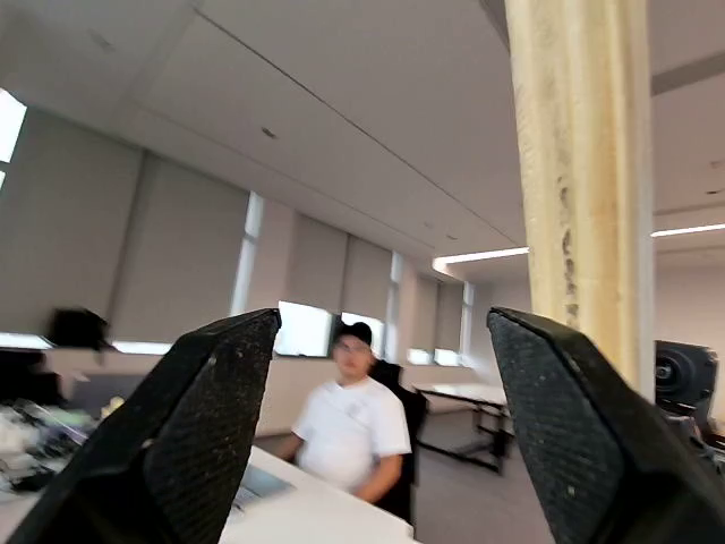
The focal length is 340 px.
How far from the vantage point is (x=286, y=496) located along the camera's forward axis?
0.910 m

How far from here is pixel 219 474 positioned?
0.225 feet

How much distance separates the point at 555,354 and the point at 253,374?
0.068 m

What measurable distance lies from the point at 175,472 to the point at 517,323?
7.5 centimetres

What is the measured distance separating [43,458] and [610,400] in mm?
1376

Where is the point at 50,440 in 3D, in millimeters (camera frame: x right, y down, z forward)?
(-958, 430, 1005)

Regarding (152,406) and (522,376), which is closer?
(152,406)

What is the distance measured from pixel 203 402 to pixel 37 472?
1247 mm

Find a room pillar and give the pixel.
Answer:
[577,171]

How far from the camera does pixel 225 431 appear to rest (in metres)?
0.071

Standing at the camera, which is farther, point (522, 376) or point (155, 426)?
point (522, 376)

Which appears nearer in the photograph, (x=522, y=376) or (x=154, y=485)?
(x=154, y=485)

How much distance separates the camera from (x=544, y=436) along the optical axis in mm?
71

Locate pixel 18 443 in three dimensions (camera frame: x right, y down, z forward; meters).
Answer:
(-1.026, 0.429, 0.971)

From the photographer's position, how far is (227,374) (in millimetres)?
72

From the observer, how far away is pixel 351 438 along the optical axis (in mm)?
1298

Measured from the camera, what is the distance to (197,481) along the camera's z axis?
61mm

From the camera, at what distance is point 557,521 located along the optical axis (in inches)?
2.62
